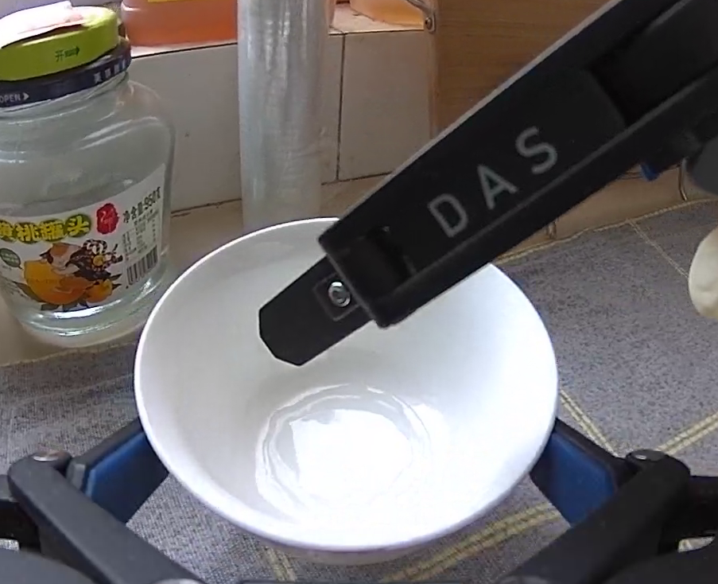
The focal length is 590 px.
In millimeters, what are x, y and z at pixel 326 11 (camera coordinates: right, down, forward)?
(-16, -144, 281)

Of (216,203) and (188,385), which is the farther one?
(216,203)

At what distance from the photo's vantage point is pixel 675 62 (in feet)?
0.200

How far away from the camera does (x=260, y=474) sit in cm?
15.7

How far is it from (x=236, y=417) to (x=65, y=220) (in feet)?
0.412

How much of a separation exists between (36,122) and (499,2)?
0.257m

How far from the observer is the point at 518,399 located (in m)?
0.146

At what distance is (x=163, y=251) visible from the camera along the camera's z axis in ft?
0.965

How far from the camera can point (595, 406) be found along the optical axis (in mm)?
262

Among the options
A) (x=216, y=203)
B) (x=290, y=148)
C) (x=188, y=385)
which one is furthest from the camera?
(x=216, y=203)

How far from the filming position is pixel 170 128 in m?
0.269

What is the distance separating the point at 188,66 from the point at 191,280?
21.4 centimetres

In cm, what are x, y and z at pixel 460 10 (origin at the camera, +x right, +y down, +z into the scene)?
(5.8, -15.7, 30.3)

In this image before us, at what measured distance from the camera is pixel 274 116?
0.298 m

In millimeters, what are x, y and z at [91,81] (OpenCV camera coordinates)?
(-111, -87, 217)

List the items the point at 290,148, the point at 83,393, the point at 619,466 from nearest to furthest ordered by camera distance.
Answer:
the point at 619,466, the point at 83,393, the point at 290,148

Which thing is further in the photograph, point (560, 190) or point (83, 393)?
point (83, 393)

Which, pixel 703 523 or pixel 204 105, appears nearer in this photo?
pixel 703 523

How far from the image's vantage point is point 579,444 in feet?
0.389

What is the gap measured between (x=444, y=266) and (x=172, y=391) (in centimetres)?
8.8

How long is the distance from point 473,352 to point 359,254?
0.090m

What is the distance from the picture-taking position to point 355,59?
1.206 ft

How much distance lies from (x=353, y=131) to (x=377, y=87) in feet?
0.115
